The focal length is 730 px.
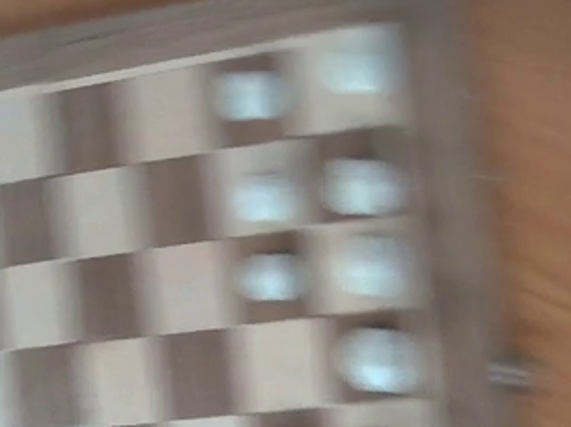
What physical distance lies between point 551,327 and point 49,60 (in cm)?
20.3

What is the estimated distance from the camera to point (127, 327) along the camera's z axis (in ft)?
0.833

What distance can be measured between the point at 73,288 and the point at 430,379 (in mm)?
128

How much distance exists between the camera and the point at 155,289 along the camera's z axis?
10.00 inches

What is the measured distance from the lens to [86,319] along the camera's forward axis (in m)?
0.256

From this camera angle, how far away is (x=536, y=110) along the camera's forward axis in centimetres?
26.9

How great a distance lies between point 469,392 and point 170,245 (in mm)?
112

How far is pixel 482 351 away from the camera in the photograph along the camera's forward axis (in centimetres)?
23.9

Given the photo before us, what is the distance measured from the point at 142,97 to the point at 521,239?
0.143m

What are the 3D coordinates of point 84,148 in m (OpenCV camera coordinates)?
(-0.072, -0.023, 0.262)

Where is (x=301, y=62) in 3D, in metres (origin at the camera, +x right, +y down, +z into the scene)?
(0.005, -0.050, 0.255)

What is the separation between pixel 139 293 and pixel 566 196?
154mm

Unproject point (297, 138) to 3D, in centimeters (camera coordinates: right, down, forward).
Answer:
(0.4, -2.5, 25.3)

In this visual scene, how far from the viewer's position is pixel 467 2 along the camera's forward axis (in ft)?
0.900

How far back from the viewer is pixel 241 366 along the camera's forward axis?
0.248 m

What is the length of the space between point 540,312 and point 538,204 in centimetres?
3.8

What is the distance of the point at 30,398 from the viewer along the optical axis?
10.08 inches

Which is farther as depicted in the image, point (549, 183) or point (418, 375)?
point (549, 183)

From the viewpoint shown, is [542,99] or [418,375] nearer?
[418,375]

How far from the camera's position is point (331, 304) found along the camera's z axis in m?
0.246
